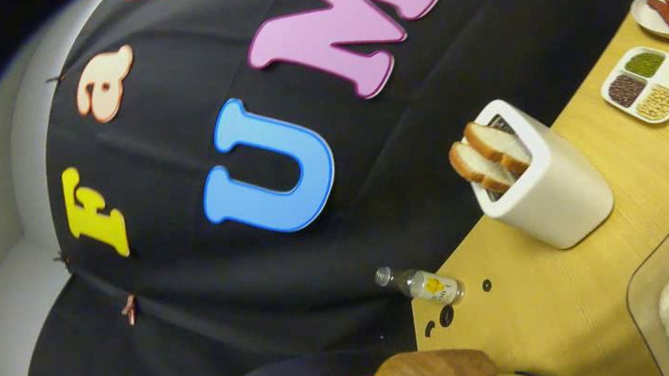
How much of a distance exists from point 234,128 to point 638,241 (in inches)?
27.56

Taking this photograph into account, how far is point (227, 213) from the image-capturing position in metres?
0.649

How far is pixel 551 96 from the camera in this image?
19.53 inches

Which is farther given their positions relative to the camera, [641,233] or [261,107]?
[261,107]

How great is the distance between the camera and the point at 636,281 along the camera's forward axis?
0.199 meters

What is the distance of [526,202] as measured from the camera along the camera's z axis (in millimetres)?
291

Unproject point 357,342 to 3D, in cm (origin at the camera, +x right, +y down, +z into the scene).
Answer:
(5.6, 57.7, 87.7)

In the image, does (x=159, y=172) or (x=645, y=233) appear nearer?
(x=645, y=233)

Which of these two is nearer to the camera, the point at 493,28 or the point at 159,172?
the point at 493,28

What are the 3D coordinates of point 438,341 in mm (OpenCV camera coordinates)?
(237, 409, 592)

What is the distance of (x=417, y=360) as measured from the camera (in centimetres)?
7.6

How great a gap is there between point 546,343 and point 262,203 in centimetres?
60.7

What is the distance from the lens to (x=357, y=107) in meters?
0.556

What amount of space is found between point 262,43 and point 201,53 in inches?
5.41

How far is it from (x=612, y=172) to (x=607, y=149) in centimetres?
5.0

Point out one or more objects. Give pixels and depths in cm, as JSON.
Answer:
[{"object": "small bottle", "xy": [418, 283], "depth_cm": 55.1}, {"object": "chopstick holder", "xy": [554, 191], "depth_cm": 27.1}, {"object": "wooden table", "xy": [545, 313], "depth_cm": 32.8}]

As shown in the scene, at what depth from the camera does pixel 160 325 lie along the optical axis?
0.882 meters

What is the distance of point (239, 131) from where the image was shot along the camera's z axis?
0.578 meters
